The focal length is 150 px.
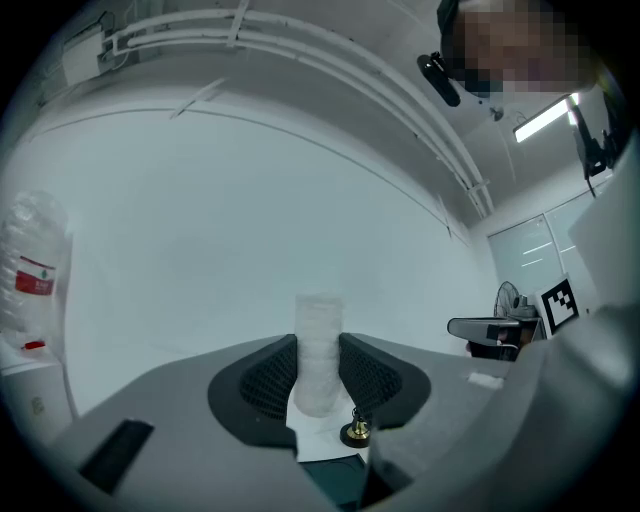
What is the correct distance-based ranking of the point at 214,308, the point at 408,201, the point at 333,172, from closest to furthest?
the point at 214,308 < the point at 333,172 < the point at 408,201

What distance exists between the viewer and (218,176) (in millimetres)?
522

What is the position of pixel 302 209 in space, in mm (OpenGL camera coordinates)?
(-79, 202, -644)

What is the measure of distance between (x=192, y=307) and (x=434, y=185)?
264.3 centimetres

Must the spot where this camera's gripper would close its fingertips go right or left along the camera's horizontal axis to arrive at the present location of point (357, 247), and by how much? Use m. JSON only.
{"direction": "right", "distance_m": 0.169}

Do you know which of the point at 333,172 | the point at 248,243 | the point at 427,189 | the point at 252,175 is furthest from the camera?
the point at 427,189

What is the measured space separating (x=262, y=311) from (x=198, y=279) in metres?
0.231

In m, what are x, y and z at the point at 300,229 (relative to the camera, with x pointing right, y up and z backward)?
(-0.082, 0.107, -0.609)

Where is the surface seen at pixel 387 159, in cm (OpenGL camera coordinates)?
(67.4, 96.7, -129.7)

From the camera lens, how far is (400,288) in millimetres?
750

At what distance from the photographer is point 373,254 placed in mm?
740

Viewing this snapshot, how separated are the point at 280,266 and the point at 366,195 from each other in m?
0.689

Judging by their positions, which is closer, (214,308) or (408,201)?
(214,308)

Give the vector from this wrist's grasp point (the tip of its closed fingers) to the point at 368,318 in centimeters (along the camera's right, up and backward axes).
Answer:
(20.0, -22.1, -50.1)

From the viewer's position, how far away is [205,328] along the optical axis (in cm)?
36.4

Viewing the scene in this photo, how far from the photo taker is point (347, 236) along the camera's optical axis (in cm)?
70.3

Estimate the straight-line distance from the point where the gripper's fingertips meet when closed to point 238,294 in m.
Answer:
0.432

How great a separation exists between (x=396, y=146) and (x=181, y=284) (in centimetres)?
232.4

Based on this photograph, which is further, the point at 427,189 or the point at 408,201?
the point at 427,189

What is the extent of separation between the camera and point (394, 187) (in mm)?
1089

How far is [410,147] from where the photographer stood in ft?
5.406

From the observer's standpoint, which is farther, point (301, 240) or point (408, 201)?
point (408, 201)

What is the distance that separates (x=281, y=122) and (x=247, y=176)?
1.920 feet

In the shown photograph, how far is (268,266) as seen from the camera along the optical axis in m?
0.510

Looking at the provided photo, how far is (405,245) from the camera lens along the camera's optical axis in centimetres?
88.9

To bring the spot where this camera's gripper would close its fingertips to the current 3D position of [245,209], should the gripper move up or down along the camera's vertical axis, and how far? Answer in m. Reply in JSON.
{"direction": "up", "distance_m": 0.231}

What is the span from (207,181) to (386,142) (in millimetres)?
1880
